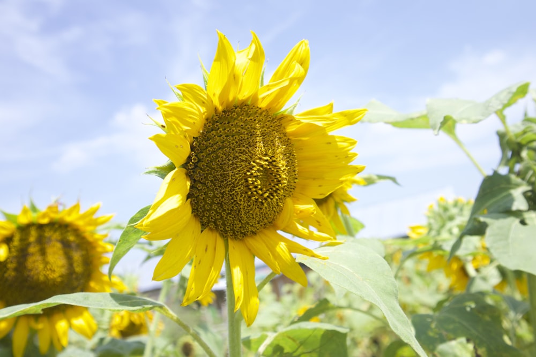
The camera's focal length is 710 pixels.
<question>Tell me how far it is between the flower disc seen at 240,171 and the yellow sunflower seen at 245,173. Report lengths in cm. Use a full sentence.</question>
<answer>The Euclidean distance from the flower disc seen at 240,171 to the yellow sunflower seen at 245,173 measures 0.5 centimeters.</answer>
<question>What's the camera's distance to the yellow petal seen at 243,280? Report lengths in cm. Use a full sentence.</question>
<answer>The depth of the yellow petal seen at 243,280 is 68.4 centimeters.</answer>
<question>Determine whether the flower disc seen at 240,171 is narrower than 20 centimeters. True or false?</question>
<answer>true</answer>
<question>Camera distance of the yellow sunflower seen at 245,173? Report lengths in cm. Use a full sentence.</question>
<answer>From the viewpoint of this photo, the yellow sunflower seen at 245,173 is 70.4 centimeters away.</answer>
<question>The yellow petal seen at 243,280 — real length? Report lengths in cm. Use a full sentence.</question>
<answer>The object referred to as the yellow petal seen at 243,280 is roughly 8.2 centimeters long.</answer>
